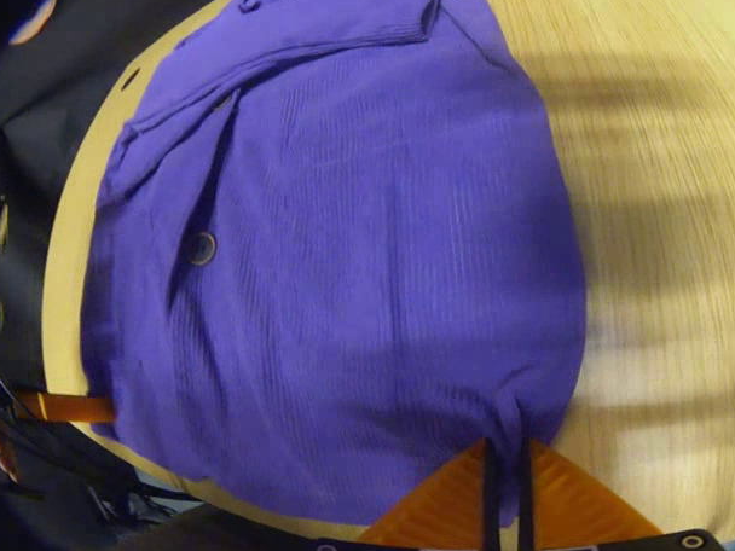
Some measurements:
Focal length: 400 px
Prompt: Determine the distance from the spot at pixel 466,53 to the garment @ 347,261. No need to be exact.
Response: Approx. 14 centimetres.

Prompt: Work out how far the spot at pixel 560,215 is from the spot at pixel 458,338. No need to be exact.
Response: Approx. 7 centimetres.

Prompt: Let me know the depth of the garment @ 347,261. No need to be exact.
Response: Approx. 16 centimetres.

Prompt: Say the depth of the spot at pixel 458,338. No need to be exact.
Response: Approx. 14 centimetres.

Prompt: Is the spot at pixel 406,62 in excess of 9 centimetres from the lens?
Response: Yes.

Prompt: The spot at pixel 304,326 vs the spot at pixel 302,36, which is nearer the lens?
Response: The spot at pixel 304,326.

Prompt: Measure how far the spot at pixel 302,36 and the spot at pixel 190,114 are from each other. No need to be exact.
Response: Approx. 10 centimetres.

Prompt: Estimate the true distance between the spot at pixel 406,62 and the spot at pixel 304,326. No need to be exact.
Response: Approx. 16 centimetres.

